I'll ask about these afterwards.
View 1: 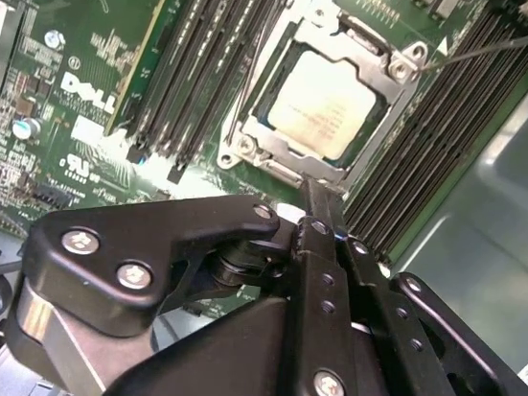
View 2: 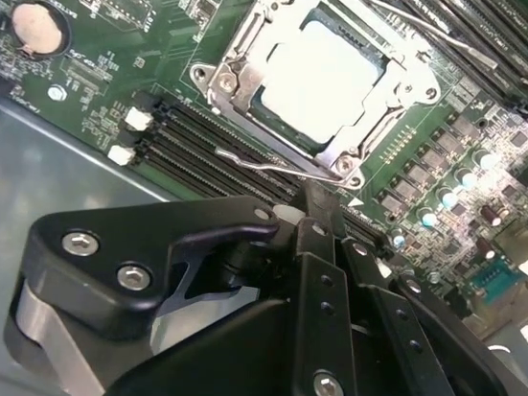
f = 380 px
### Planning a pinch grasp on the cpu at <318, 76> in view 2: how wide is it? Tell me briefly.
About 49 mm.

